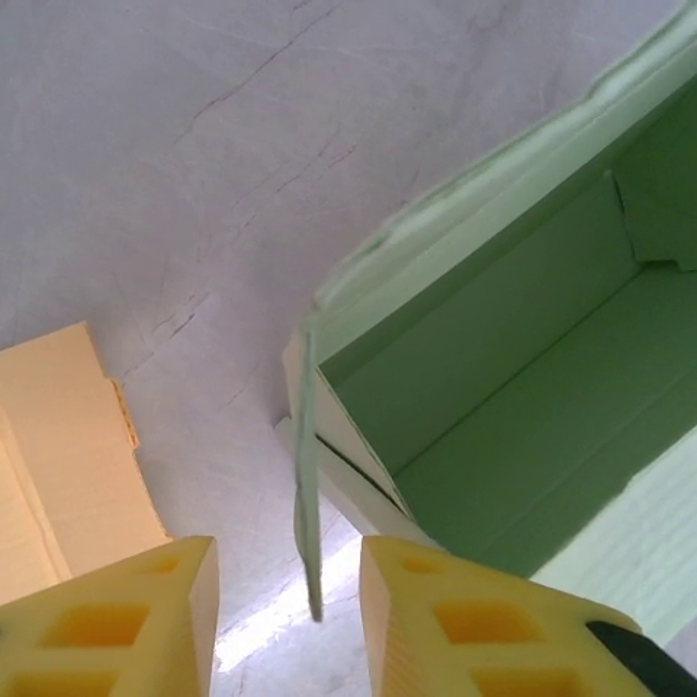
> Is the green paper box at [523, 395] less than 20cm from the gripper's fingertips?
yes
